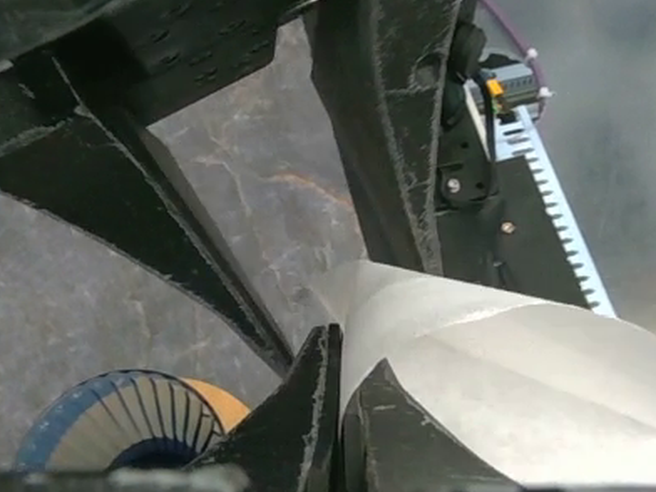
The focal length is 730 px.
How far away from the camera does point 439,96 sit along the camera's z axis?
0.151 meters

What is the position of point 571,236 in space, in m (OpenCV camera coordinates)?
(0.187, -0.007, 0.547)

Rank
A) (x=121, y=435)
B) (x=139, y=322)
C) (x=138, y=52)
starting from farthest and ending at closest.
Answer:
(x=139, y=322) > (x=121, y=435) > (x=138, y=52)

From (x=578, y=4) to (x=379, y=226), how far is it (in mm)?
555

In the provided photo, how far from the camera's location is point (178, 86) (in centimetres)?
16.5

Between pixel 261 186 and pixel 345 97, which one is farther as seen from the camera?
pixel 261 186

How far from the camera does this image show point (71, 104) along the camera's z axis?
106 mm

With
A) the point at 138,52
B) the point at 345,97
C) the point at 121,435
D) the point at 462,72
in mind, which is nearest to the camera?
the point at 138,52

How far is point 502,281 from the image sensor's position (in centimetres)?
53.4

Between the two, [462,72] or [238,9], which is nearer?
[238,9]

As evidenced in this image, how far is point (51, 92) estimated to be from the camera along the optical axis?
10.5cm

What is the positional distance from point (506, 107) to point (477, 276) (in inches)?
6.26

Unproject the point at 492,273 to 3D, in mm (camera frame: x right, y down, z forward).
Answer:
(124, 21, 538)

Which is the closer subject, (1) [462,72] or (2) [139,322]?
(1) [462,72]

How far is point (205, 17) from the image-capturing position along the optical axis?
0.134 metres

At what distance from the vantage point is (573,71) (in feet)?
2.040

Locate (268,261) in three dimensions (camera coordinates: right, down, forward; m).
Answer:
(-0.046, 0.012, 0.567)

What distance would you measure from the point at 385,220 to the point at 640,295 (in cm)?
39.9

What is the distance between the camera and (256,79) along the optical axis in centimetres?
65.5

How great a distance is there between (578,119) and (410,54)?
0.504m

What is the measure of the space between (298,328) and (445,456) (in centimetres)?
45.7

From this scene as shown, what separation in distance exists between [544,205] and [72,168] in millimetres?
491

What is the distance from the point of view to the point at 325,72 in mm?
171
